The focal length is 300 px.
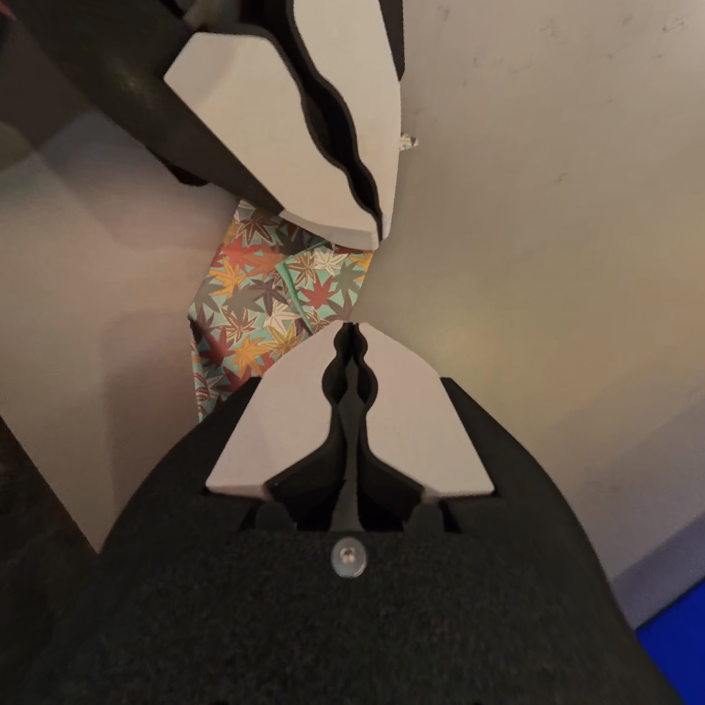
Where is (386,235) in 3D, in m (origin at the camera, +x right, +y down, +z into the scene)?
(0.017, -0.056, 0.143)

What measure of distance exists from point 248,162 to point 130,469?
0.141 meters

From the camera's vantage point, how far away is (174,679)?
3.7cm

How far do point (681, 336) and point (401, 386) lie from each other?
0.178 meters

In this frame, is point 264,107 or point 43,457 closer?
point 264,107

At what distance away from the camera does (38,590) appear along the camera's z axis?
0.139 m

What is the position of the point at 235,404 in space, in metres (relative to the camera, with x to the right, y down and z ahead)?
(-0.033, 0.015, 0.083)

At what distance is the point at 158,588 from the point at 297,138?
0.111m

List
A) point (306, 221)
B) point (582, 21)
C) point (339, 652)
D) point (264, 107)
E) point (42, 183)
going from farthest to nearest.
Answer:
point (582, 21)
point (42, 183)
point (306, 221)
point (264, 107)
point (339, 652)

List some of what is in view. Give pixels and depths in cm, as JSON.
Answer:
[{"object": "paper", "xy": [267, 301], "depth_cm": 14.2}]

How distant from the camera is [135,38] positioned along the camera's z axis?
0.202 feet

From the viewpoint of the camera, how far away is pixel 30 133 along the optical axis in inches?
5.19

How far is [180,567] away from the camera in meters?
0.047

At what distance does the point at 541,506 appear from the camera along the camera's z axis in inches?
2.39

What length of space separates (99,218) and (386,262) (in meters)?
0.134

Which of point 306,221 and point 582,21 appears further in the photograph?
point 582,21

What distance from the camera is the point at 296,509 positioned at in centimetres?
6.9

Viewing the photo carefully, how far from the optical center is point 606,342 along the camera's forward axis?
0.157m
